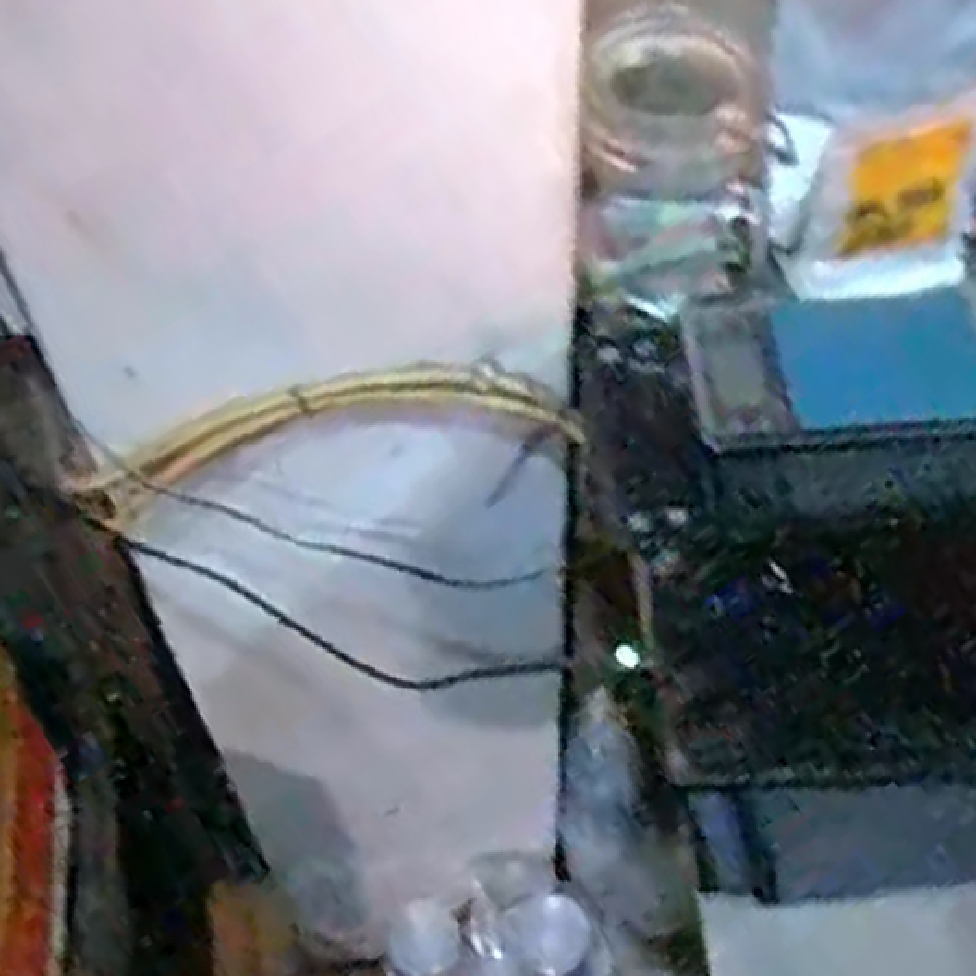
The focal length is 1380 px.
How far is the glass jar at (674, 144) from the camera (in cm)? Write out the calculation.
Endpoints: (676, 3), (670, 322)
Actual span ≈ 15.9 cm
Span in the image = √((676 - 670)² + (322 - 3)²) = 319 px
Distance from the camera = focal length · actual span / span in the image = 1380 · 15.9 / 319 = 68.8 cm
